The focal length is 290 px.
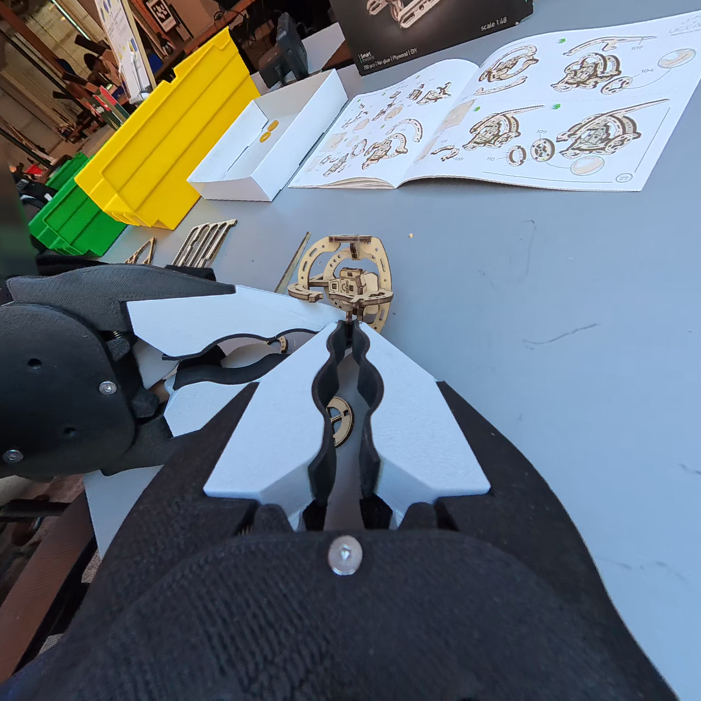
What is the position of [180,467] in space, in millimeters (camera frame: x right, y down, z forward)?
(-40, 28, 69)

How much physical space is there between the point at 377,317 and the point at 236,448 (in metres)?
0.101

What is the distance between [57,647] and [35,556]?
0.536m

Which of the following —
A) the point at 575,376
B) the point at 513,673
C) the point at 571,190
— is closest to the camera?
the point at 513,673

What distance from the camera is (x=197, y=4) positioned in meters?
3.193

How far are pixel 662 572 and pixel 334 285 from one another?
0.161 meters

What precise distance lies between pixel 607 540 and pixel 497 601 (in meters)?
0.087

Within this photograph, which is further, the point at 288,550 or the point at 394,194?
the point at 394,194

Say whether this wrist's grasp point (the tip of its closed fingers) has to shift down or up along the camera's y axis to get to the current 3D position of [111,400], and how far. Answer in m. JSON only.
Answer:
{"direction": "down", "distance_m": 0.034}

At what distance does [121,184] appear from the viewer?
0.385 m

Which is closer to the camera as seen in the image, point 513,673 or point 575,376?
point 513,673

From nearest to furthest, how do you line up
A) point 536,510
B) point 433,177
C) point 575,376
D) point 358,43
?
1. point 536,510
2. point 575,376
3. point 433,177
4. point 358,43

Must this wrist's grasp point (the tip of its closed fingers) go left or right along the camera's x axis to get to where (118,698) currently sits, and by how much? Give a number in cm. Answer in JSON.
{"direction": "left", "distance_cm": 2.8}

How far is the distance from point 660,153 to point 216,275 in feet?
1.135

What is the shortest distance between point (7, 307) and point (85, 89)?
248.26 inches

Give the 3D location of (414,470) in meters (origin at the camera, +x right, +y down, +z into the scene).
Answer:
(0.015, 0.028, 0.068)

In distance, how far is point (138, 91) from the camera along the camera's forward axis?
87.1 centimetres

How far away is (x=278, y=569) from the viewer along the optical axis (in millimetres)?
48

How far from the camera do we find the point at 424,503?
6.1 cm

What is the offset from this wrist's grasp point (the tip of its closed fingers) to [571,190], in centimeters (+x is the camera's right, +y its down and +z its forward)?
(12.4, -7.5, 0.9)

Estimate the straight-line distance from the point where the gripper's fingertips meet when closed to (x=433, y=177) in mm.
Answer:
136

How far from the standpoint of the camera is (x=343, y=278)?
15.5 centimetres

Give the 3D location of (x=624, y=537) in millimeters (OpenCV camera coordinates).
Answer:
(90, 62, 97)

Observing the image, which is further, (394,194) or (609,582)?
(394,194)

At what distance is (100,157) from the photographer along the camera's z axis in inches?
19.77

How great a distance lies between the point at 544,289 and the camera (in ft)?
0.477

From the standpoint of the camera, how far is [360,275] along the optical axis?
0.485ft
